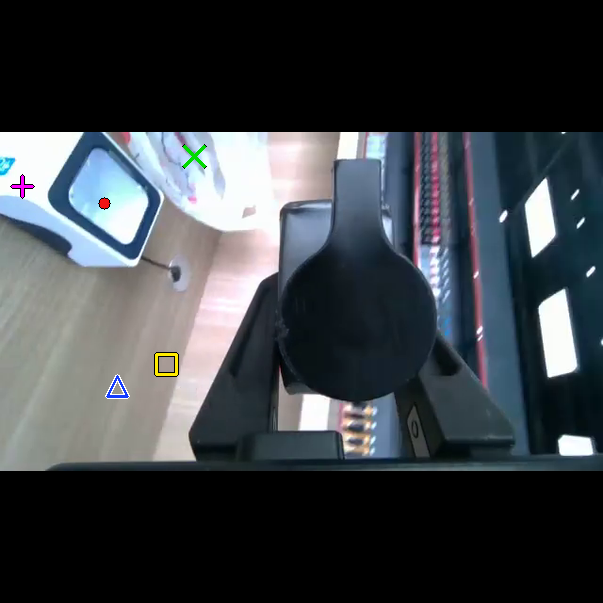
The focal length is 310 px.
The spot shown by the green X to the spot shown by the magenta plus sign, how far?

30.0 cm

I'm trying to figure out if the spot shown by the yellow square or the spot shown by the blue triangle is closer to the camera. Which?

the spot shown by the blue triangle

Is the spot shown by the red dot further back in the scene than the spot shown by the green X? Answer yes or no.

no

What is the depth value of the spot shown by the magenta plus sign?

21.8 cm

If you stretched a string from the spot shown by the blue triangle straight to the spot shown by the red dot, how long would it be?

23.1 cm

